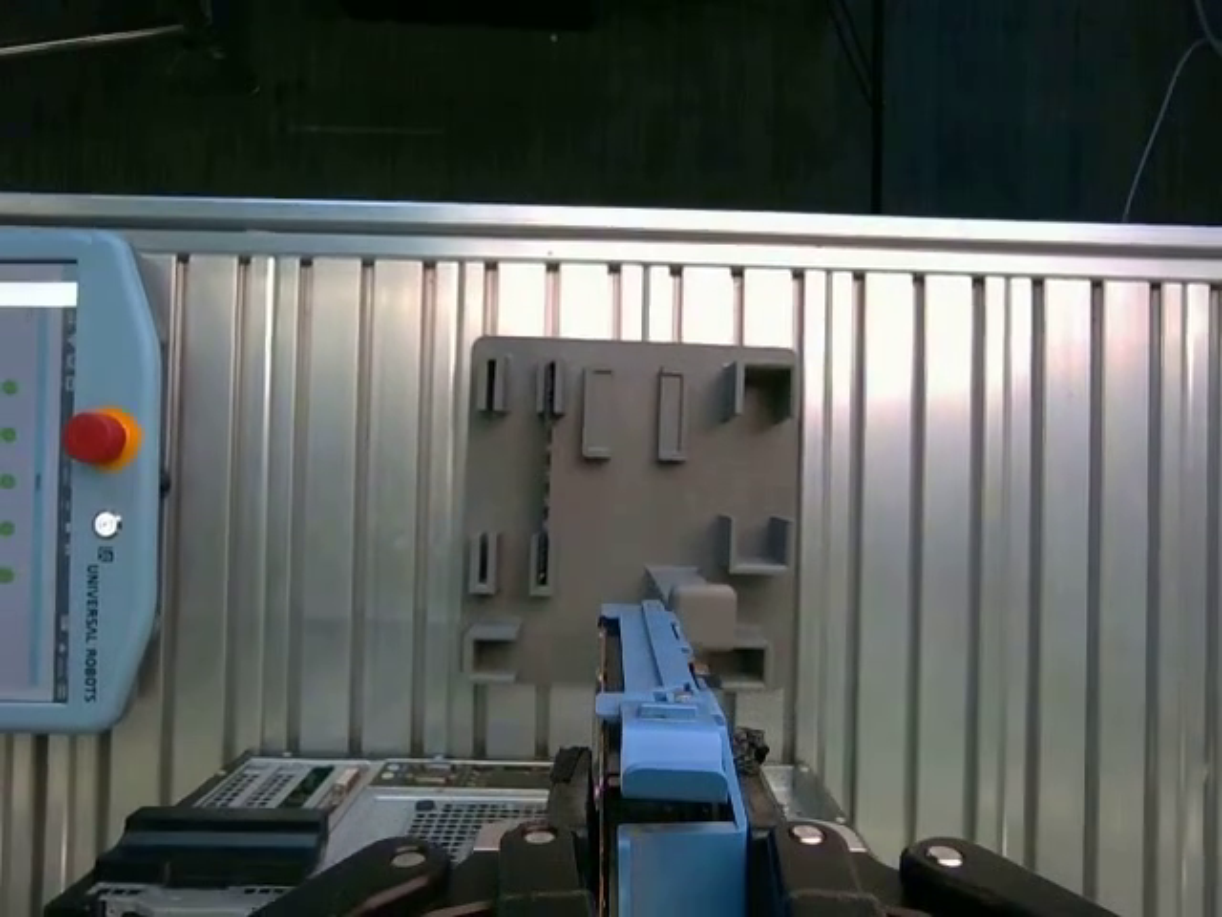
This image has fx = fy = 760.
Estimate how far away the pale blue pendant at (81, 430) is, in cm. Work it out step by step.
Real size ≈ 29.1 cm
Opposite edges: (81, 230), (81, 732)
Size in pixels = 732 − 230 = 502 px
Distance from the camera = focal length × real size / size in pixels = 760 × 29.1 / 502 = 44.1 cm
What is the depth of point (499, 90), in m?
1.30
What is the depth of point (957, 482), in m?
0.49
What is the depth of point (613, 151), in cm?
130.1
